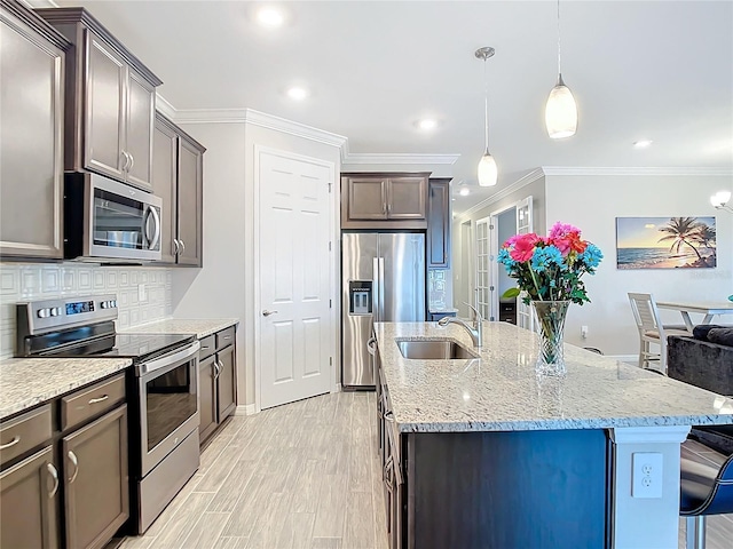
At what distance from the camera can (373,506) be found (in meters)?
2.27

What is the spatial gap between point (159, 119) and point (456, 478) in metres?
2.75

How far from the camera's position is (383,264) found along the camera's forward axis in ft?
14.7

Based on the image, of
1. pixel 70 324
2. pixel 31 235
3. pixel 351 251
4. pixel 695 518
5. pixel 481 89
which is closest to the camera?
pixel 695 518

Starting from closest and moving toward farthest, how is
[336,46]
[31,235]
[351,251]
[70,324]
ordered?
[31,235]
[70,324]
[336,46]
[351,251]

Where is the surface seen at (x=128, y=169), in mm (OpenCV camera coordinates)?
(-1241, -547, 2219)

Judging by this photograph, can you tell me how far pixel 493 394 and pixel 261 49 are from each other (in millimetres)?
2441

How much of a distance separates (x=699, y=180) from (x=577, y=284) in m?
5.87

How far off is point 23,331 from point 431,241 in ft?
12.0

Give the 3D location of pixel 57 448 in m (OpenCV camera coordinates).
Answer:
(-1.07, 0.61, 1.48)

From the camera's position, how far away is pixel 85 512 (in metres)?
1.62

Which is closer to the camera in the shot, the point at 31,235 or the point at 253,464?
the point at 31,235

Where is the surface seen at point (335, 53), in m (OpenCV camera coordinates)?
(-0.20, -1.40, 2.69)

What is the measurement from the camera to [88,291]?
8.39 feet

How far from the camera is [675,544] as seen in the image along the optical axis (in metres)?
1.22

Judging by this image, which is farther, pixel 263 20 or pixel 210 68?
pixel 210 68

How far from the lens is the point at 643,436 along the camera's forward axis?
3.92ft

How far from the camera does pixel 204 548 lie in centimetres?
192

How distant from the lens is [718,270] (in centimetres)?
582

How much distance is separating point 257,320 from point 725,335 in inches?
142

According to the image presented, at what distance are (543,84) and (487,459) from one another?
2.92 meters

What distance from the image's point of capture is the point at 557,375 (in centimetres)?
159

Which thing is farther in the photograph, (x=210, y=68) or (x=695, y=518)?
(x=210, y=68)
